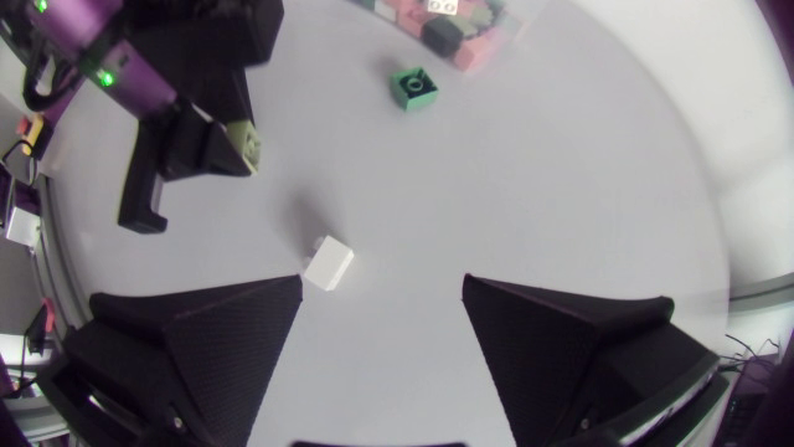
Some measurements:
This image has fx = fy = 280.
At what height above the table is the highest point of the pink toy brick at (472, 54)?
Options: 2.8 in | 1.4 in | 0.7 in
1.4 in
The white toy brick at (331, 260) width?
0.9 in
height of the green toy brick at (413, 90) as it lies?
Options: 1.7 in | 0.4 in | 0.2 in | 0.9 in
0.9 in
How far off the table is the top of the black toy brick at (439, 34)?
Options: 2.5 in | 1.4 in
1.4 in
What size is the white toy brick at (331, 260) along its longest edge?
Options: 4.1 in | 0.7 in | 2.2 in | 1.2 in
1.2 in
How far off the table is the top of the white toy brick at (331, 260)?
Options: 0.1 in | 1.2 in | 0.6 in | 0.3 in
1.2 in
